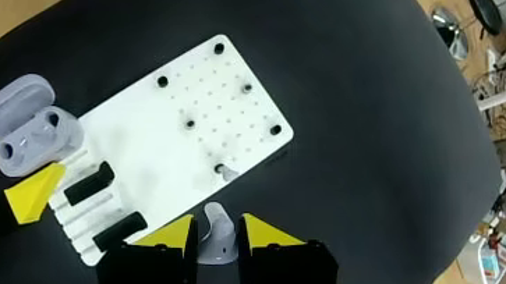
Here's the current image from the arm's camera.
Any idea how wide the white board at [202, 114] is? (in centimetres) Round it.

16

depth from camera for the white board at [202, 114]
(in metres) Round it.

0.34

